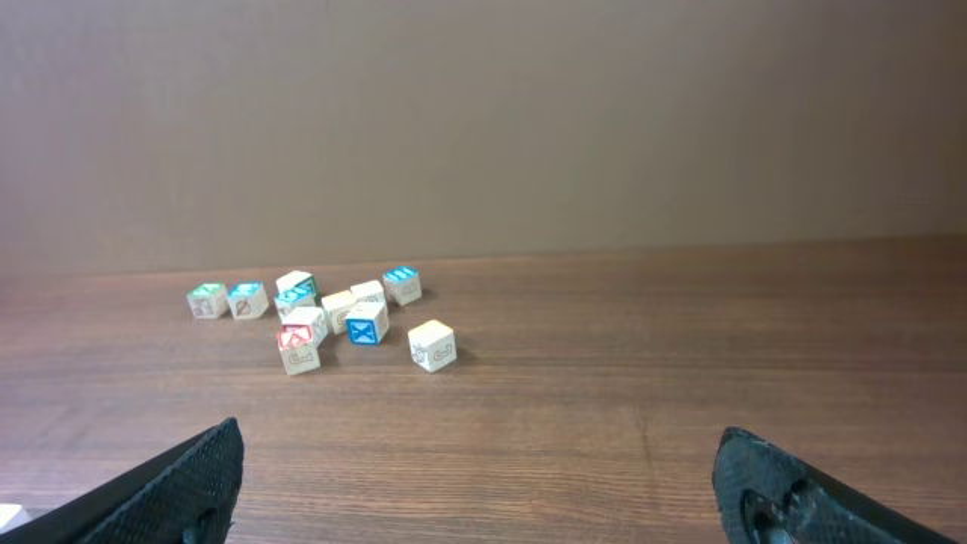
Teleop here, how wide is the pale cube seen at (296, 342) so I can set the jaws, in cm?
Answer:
about 3.0 cm
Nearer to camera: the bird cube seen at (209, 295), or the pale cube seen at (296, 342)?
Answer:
the pale cube
